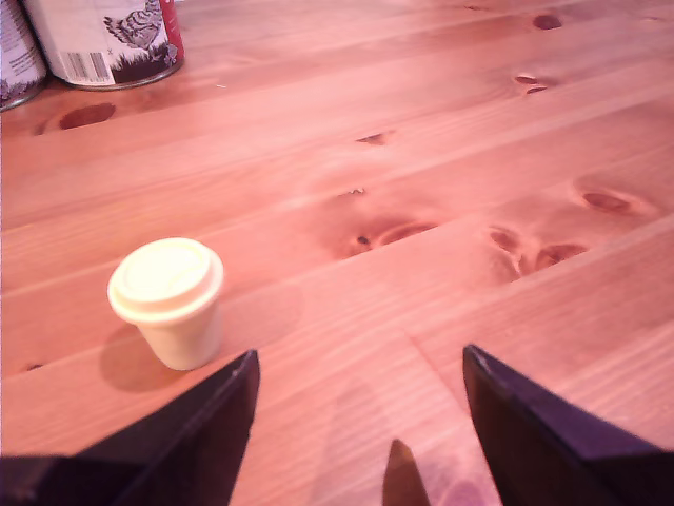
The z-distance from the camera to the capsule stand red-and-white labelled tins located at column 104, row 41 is 32.3cm.
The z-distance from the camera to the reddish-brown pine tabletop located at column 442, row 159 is 28.6cm.
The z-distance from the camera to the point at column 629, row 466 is 6.1cm.
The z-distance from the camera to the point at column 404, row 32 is 45.0cm.
